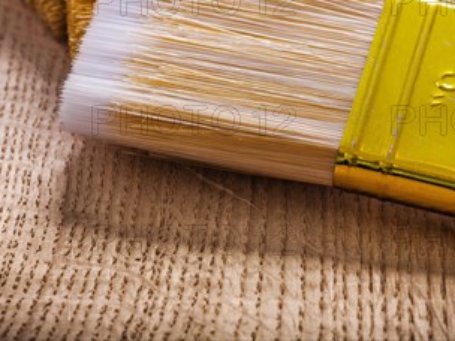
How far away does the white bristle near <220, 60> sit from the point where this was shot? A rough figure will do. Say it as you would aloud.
Thirty-seven centimetres

